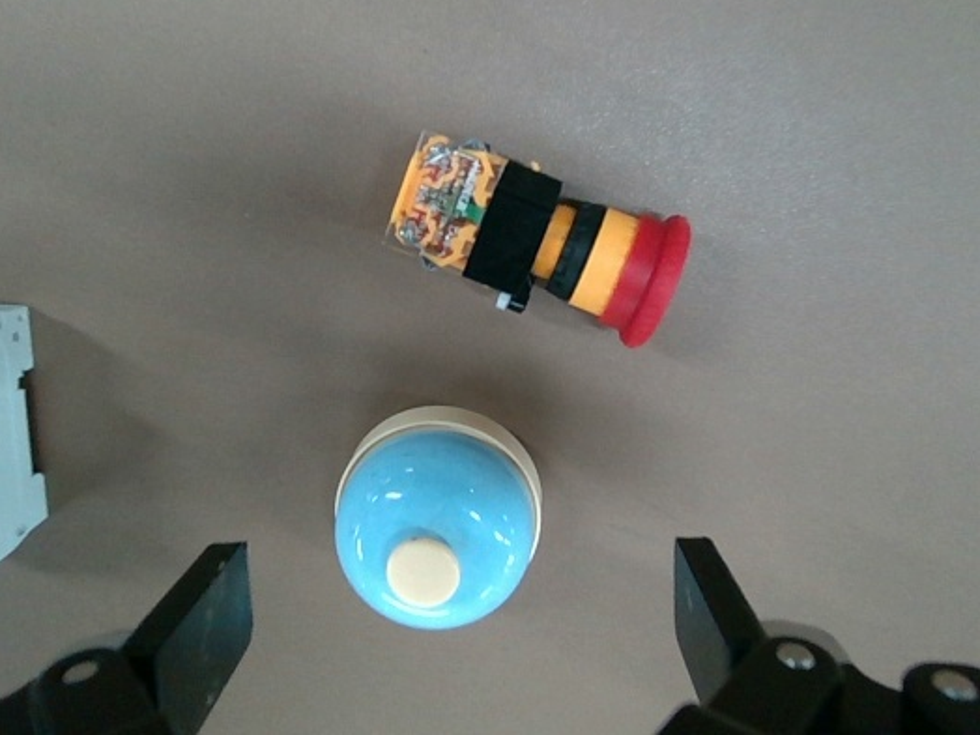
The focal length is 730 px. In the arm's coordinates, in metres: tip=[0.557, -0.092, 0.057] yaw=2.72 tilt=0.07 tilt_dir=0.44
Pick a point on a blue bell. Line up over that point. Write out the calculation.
Blue bell: pixel (438, 520)
Going straight down, the gripper lands at: (473, 485)
Gap right in the picture ≈ -0.010 m
Gap up in the picture ≈ -0.008 m
Picture right, in the arm's axes = (cos(yaw), sin(yaw)) = (cos(2.72), sin(2.72)) = (-0.912, 0.409)
Picture up, in the arm's axes = (-sin(yaw), cos(yaw)) = (-0.409, -0.912)
Move = gap right × picture right + gap up × picture up = -0.010 × (-0.912, 0.409) + (-0.008) × (-0.409, -0.912) = (0.012, 0.003) m
Goal = tip + move = (0.557, -0.092) + (0.012, 0.003) = (0.569, -0.089) m
Length of the move = √(0.012² + 0.003²) = 0.012 m
Lined up before moving (within 0.02 m)? 0.012 < 0.02, so yes
